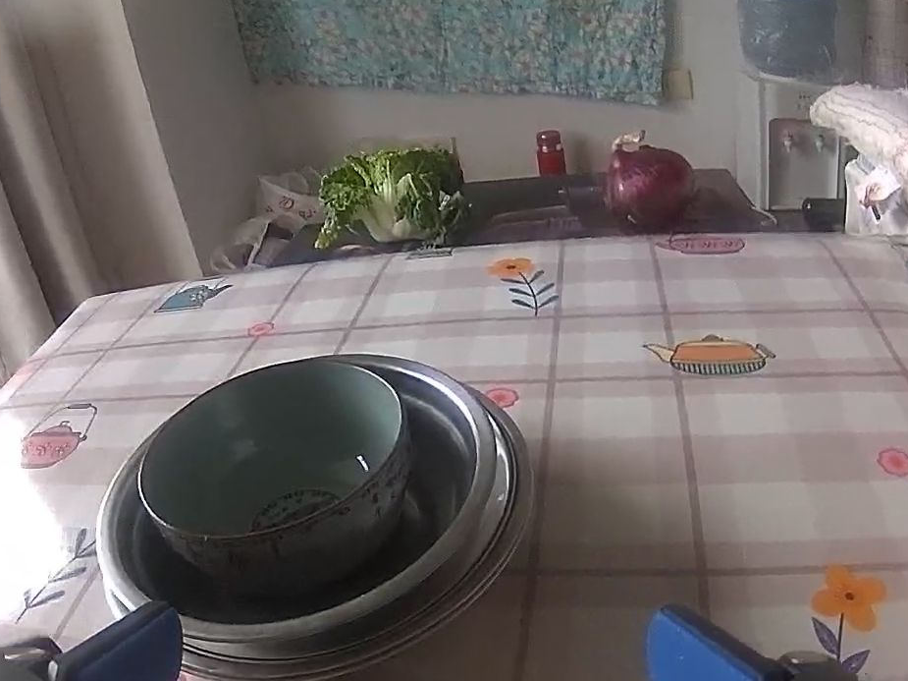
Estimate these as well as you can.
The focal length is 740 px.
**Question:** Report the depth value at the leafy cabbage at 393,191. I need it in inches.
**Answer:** 29.3 in

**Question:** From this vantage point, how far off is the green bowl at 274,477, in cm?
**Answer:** 34.3 cm

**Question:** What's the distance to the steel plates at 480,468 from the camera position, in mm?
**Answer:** 282 mm

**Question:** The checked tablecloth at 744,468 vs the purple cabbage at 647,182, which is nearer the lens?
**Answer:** the checked tablecloth

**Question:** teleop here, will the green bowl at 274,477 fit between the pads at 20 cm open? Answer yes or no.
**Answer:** yes

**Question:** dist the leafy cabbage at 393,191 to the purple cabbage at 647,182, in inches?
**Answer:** 10.4 in

